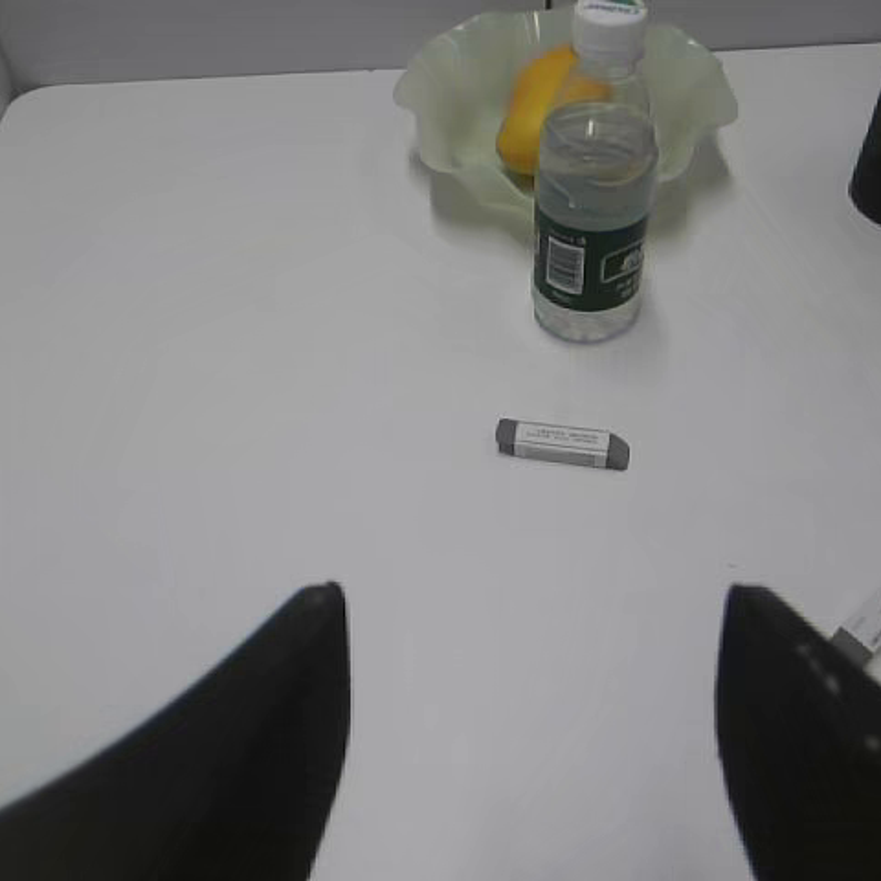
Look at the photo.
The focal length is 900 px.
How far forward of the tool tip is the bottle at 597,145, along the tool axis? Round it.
Around 33 centimetres
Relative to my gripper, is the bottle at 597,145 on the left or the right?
Right
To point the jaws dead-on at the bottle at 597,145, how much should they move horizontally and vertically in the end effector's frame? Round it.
3 centimetres to the right; 4 centimetres up
